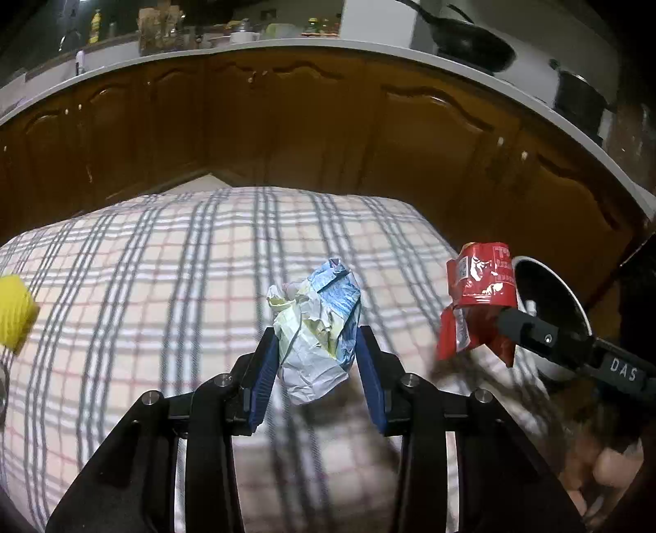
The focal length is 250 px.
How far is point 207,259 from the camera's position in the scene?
0.758 feet

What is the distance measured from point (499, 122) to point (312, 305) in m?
0.634

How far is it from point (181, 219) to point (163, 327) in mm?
144

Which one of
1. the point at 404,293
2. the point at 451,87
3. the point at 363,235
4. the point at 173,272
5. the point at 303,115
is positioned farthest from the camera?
the point at 303,115

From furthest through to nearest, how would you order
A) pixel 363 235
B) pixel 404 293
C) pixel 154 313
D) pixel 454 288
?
pixel 363 235, pixel 404 293, pixel 154 313, pixel 454 288

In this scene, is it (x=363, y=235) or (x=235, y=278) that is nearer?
(x=235, y=278)

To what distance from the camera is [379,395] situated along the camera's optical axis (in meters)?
0.071

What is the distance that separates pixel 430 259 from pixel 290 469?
253 mm

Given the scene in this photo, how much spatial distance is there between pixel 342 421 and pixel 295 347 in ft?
0.279

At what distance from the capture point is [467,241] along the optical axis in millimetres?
622

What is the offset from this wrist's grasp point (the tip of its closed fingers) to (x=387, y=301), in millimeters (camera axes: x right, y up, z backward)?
(66, 5, -99)

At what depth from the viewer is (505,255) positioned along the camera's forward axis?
126 millimetres

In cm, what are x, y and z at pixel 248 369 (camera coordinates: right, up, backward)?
(-2.4, -3.5, -8.3)

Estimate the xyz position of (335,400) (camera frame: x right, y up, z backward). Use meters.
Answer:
(0.013, -0.091, -0.159)

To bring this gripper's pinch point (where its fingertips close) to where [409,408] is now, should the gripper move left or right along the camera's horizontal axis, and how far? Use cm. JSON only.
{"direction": "right", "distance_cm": 2.9}

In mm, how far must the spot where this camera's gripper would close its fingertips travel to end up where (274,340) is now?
29

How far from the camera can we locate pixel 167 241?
240 millimetres

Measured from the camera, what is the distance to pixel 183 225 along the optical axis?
259 millimetres

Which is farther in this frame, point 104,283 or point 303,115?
point 303,115

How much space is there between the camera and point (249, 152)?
39.77 inches

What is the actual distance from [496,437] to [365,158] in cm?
76.9

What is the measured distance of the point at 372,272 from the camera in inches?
10.02

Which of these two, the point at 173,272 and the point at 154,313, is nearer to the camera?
the point at 154,313

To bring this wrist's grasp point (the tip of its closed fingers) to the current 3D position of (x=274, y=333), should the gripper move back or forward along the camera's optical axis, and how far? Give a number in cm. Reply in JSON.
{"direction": "back", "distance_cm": 1.9}

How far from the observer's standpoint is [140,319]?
0.565 ft

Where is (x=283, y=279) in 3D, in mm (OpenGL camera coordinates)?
(-31, -9, -231)

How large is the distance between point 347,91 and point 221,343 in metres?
0.743
